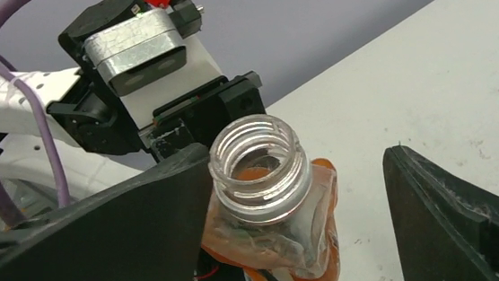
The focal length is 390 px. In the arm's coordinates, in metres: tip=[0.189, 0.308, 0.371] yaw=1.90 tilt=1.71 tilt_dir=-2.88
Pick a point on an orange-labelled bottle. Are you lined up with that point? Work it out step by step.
Orange-labelled bottle: pixel (270, 232)
Where the gripper would land if lowered vertically: below the picture
Error right in the picture ≈ -0.011 m
Error up in the picture ≈ -0.030 m (measured parallel to the ground, though from here the point appears above the landing spot)
Picture right, in the arm's axes = (cos(yaw), sin(yaw)) = (cos(1.90), sin(1.90)) = (-0.323, 0.946)
Picture up, in the arm's axes = (-sin(yaw), cos(yaw)) = (-0.946, -0.323)
Move = error right × picture right + error up × picture up = -0.011 × (-0.323, 0.946) + (-0.030) × (-0.946, -0.323) = (0.032, -0.001) m
New position = tip + move = (0.189, 0.308) + (0.032, -0.001) = (0.221, 0.307) m
Distance to move = √(0.032² + (-0.001)²) = 0.032 m
Lined up (within 0.02 m)? 0.032 ≥ 0.02, so no
